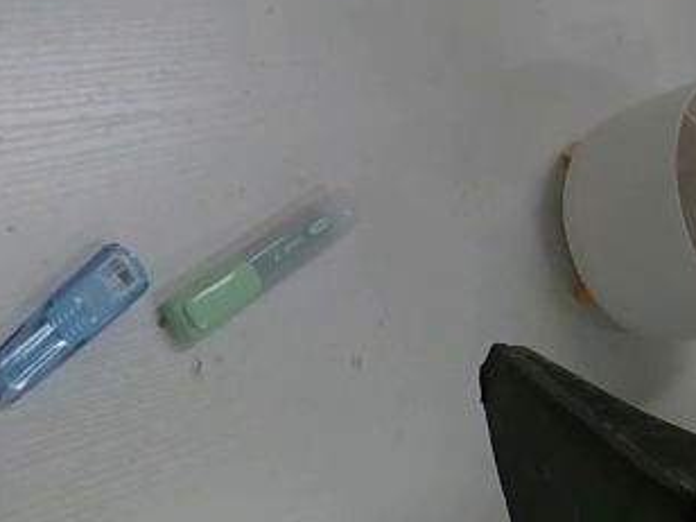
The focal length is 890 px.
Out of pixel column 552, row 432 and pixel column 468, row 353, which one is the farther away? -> pixel column 468, row 353
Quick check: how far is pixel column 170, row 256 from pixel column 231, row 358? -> 5.6cm
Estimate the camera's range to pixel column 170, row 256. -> 40.3cm
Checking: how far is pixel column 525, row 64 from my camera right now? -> 56.7cm
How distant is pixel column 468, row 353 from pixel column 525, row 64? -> 19.2cm
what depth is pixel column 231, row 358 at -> 41.3cm
